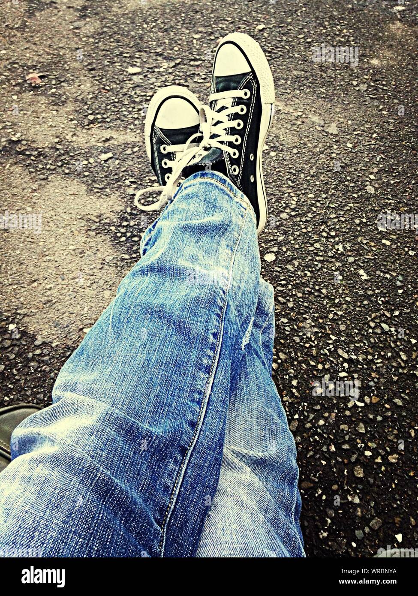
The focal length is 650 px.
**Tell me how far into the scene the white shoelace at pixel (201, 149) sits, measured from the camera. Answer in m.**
About 0.765 m.

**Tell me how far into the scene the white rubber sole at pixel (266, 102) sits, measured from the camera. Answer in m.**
About 0.792 m.

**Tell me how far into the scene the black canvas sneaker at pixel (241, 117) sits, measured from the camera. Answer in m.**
About 0.792 m.

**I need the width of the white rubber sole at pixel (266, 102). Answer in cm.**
Around 8.5 cm, I'd say.

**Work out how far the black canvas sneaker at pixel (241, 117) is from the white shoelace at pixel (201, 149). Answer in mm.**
Estimated: 72 mm.

